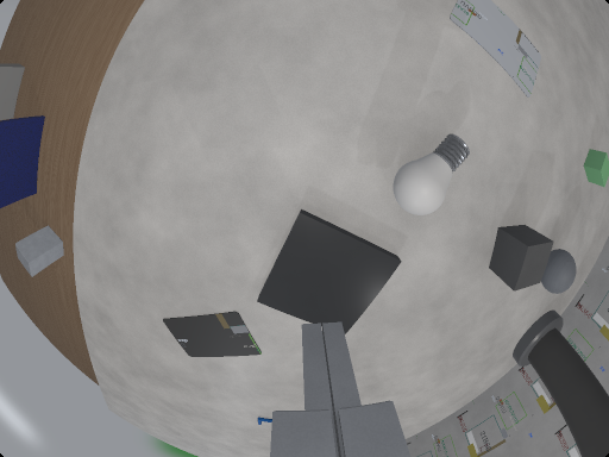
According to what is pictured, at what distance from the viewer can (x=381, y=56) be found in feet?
0.34

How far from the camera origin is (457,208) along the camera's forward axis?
0.443 feet

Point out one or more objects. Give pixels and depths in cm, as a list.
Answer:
- cube (520, 256): 11.3 cm
- bulb (429, 176): 10.2 cm
- ball (559, 271): 11.5 cm
- tile (326, 273): 14.6 cm
- card (213, 335): 18.4 cm

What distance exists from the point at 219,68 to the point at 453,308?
0.25 metres

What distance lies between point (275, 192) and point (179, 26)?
0.13 meters

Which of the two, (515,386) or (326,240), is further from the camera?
(515,386)

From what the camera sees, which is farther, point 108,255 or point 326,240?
point 108,255

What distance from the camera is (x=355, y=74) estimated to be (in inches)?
4.34

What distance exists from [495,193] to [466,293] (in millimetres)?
85

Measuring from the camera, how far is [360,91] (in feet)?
0.37

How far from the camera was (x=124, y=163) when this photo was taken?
13.2 centimetres

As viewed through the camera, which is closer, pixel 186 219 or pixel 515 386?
pixel 186 219

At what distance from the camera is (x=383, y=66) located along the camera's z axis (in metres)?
0.11

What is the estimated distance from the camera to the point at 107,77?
107 mm

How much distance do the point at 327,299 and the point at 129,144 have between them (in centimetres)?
17.9

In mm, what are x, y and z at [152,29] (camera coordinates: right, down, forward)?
(-105, -138, 96)

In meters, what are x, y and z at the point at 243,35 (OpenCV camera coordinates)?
(-0.036, -0.114, 0.102)

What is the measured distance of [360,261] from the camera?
0.467ft
